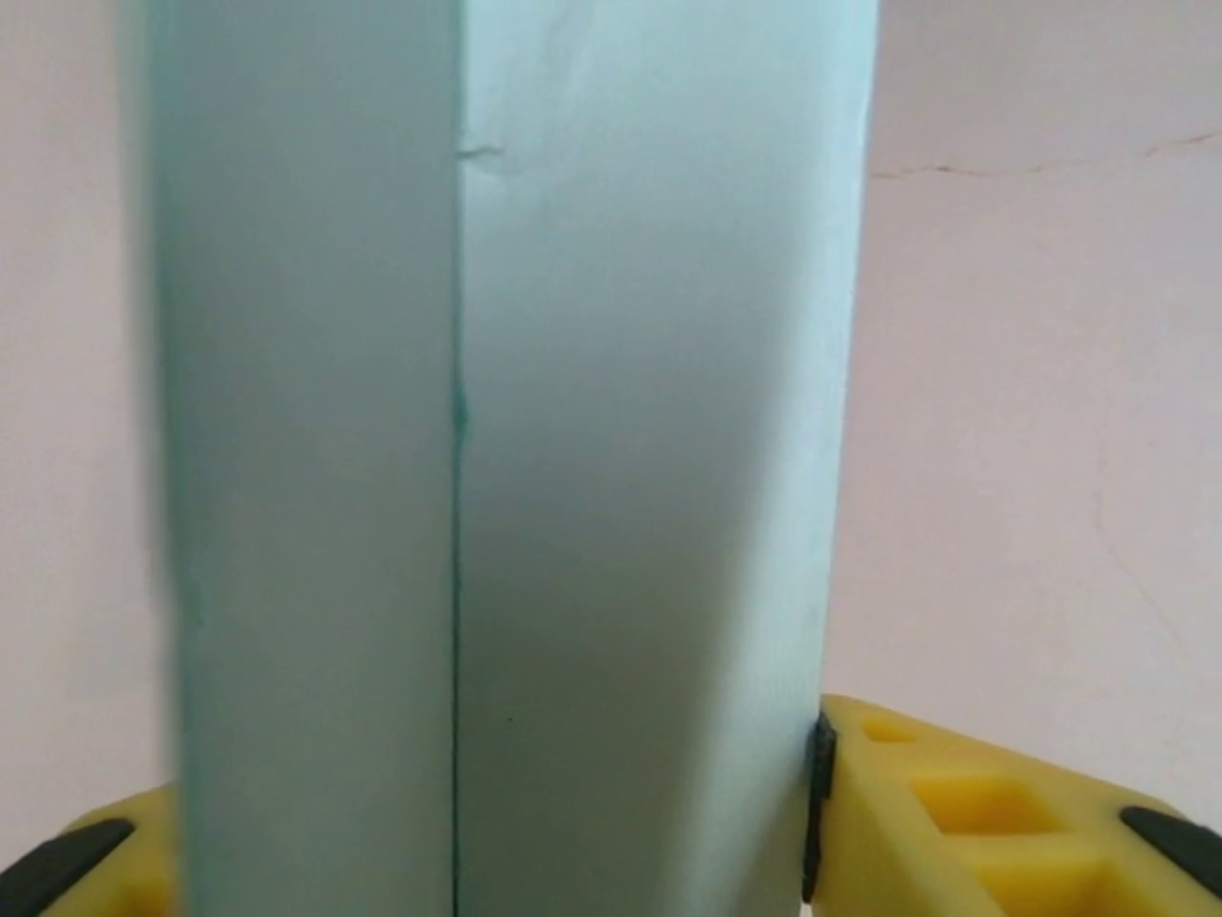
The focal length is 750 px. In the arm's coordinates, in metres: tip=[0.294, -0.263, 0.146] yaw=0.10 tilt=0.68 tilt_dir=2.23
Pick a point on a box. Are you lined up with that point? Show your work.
Box: pixel (516, 421)
Where the gripper would land if lowered straight down: (624, 737)
Offset right in the image ≈ 0.002 m
Offset up in the image ≈ 0.035 m
Image right, in the arm's axes = (cos(yaw), sin(yaw)) = (cos(0.10), sin(0.10)) = (0.995, 0.100)
Image up, in the arm's axes = (-sin(yaw), cos(yaw)) = (-0.100, 0.995)
Move = offset right * image right + offset up * image up = 0.002 * (0.995, 0.100) + 0.035 * (-0.100, 0.995) = (-0.002, 0.035) m
Goal = tip + move = (0.294, -0.263) + (-0.002, 0.035) = (0.292, -0.228) m
Length of the move = sqrt((-0.002)^2 + 0.035^2) = 0.035 m
Lined up (within 0.02 m)? 0.035 >= 0.02, so no
